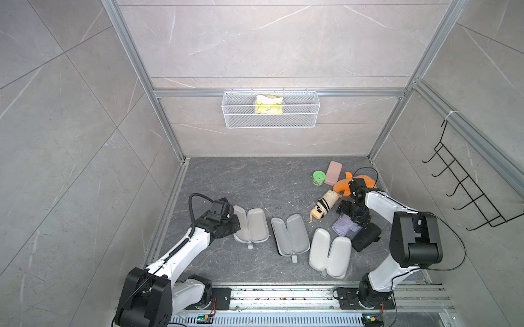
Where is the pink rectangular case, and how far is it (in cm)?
(334, 170), 113.1 cm
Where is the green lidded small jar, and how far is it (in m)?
(319, 176), 1.072 m
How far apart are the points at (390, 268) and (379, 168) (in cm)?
81.1
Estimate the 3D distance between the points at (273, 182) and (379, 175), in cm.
66.2
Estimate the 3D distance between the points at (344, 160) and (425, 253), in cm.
80.6
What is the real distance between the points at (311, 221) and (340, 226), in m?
0.13
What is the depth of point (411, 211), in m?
0.52
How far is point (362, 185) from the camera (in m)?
0.79
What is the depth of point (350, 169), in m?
1.17
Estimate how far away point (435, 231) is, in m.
0.48
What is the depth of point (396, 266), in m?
0.52
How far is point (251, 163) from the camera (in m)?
1.21
